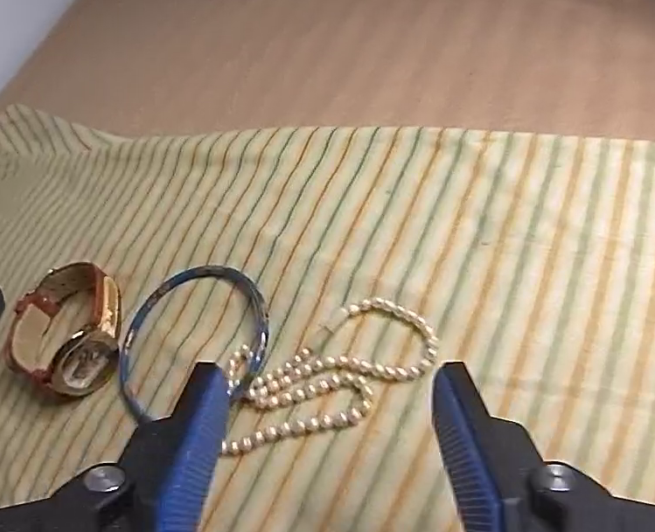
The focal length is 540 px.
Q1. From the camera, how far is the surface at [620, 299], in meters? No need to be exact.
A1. Roughly 0.16 m from the viewpoint.

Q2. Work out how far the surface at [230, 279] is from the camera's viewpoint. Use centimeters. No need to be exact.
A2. The surface at [230, 279] sits about 21 cm away.

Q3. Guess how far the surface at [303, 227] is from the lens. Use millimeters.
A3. The camera is 213 mm from the surface at [303, 227].

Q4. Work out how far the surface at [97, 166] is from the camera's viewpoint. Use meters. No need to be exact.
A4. Around 0.28 m.

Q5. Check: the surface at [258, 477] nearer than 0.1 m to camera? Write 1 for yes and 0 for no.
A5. 0

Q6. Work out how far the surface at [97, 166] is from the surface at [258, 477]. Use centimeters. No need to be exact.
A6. It comes to 20 cm.

